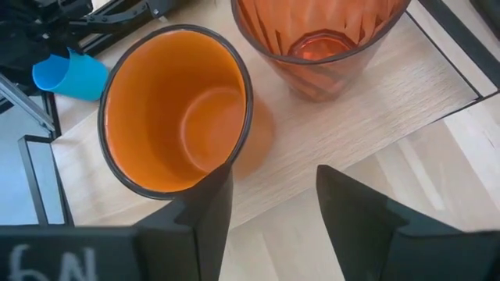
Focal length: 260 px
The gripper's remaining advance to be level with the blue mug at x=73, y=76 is 12.7 in.
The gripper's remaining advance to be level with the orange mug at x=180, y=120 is 5.3 in.
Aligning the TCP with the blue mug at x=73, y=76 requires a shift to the left.
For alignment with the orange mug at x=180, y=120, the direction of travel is left.
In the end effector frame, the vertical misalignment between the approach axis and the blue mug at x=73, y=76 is 0.3 in up.
